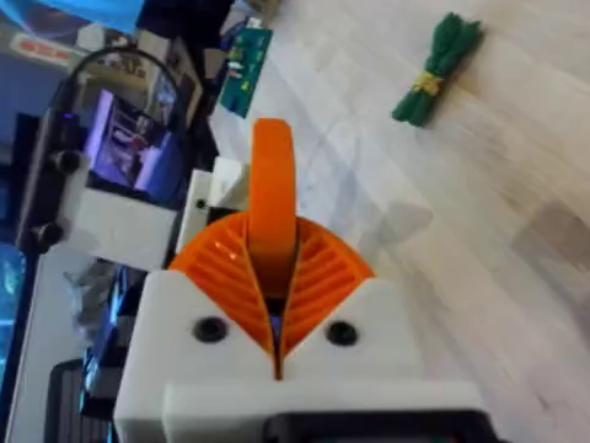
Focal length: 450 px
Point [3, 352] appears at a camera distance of 221.9 cm.
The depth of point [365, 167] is 49.6 cm.
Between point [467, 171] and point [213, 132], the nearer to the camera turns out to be point [467, 171].
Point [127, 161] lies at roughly 118.3 cm from the camera.
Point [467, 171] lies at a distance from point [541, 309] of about 12.5 cm.
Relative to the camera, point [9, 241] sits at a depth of 255.6 cm.
